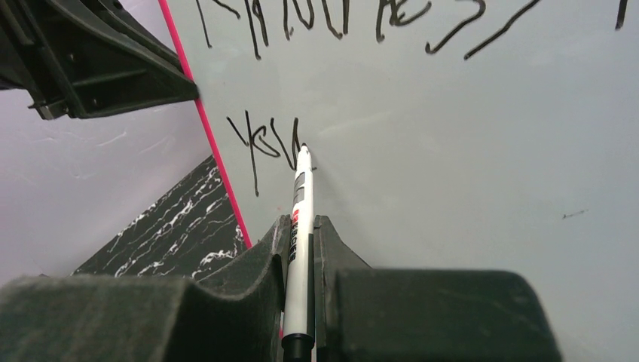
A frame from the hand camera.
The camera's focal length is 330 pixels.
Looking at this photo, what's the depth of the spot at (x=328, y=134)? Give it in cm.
Estimated at 20.3 centimetres.
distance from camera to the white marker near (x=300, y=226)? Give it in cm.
That's 13.2 centimetres.
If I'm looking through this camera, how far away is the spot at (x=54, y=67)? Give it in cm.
I'd estimate 20.6 centimetres.
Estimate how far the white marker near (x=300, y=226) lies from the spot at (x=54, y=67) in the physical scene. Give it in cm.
roughly 20.0 centimetres
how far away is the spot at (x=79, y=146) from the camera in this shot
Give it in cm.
Depth: 61.5 centimetres.
